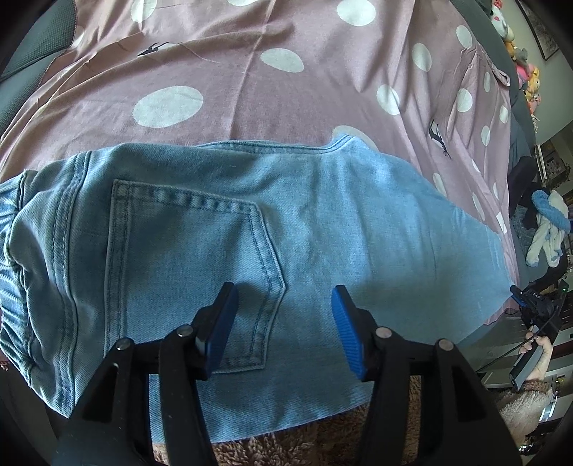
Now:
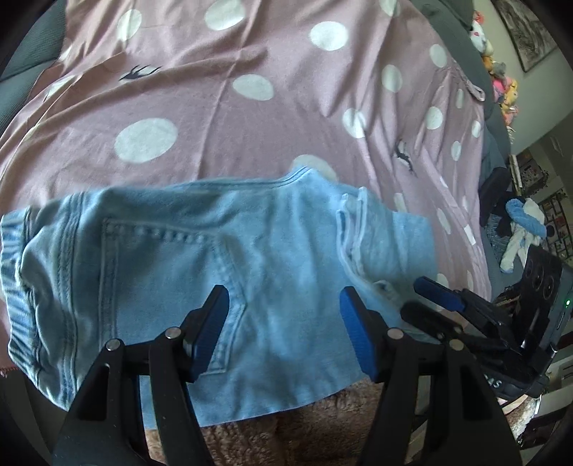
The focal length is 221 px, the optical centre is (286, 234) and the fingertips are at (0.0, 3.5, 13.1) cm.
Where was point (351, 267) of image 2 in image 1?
[403, 245]
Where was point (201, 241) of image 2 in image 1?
[235, 210]
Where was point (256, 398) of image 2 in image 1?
[302, 402]
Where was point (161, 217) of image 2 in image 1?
[187, 179]
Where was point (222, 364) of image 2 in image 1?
[259, 358]
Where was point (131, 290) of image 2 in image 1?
[147, 269]
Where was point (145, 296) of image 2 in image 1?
[163, 277]
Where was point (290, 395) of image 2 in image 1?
[341, 395]
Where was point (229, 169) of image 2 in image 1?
[264, 135]
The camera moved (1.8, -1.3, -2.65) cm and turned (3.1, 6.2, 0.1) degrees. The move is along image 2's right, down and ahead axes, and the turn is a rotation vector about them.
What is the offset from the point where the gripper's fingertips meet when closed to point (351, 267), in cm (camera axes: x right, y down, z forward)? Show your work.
In image 1: (403, 245)
Lens distortion: too large to triangulate
Depth ~ 20.5 cm
Right of the camera ~ 6.3 cm
Down from the camera ~ 3.1 cm
Offset = (right, down, depth) - fingertips = (6.3, 3.1, 20.5) - (0.0, 3.5, 13.1) = (6.3, -0.4, 7.4) cm
Is that point where the fingertips would close? no
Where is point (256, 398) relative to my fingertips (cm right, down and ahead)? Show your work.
In image 1: (302, 402)
Lens distortion: too large to triangulate
Depth ~ 11.3 cm
Right of the camera ~ -1.9 cm
Down from the camera ~ 10.6 cm
Offset = (right, down, depth) - fingertips = (-1.9, 10.6, 11.3) - (0.0, 3.5, 13.1) = (-1.9, 7.1, -1.8) cm
Is that point where the fingertips would close? no
